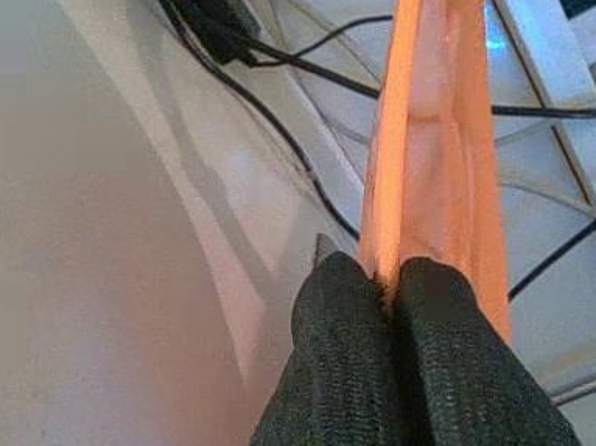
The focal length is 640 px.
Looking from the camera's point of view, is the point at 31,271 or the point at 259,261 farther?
the point at 259,261

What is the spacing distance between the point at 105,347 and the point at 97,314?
0.039 feet

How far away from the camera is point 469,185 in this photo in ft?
0.732

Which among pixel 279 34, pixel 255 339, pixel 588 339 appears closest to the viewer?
pixel 255 339

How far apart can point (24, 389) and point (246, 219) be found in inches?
8.42

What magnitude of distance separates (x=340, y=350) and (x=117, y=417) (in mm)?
143

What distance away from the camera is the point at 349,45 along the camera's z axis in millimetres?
488

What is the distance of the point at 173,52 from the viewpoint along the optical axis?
0.399 meters

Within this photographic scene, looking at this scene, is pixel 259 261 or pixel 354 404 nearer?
pixel 354 404

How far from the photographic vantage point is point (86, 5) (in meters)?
0.323

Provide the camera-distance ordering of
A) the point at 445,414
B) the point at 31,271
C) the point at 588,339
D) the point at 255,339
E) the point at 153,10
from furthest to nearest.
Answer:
the point at 588,339 → the point at 153,10 → the point at 255,339 → the point at 31,271 → the point at 445,414

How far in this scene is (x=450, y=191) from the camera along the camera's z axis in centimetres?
20.9

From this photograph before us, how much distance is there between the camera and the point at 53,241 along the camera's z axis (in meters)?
0.209

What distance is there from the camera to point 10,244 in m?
0.193

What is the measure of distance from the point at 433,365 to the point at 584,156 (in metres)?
0.485

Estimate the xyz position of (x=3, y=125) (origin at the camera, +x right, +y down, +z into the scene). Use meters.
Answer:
(-0.100, -0.033, 0.221)

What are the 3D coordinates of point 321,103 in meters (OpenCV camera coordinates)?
(0.020, -0.097, 0.517)

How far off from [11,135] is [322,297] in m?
0.178

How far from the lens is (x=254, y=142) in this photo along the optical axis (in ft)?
1.488

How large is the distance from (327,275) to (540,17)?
446mm

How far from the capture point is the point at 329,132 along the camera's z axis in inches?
20.64

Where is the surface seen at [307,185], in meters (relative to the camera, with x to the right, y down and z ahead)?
(0.009, -0.030, 0.517)

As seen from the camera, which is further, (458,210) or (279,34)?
(279,34)
